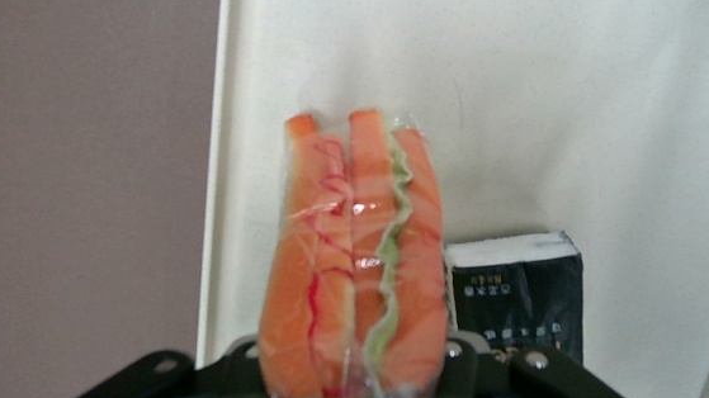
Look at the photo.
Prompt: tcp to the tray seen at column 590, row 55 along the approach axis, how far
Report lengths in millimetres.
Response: 54 millimetres

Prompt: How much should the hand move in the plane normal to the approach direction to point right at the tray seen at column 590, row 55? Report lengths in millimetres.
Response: Right: 87 millimetres / up: 81 millimetres

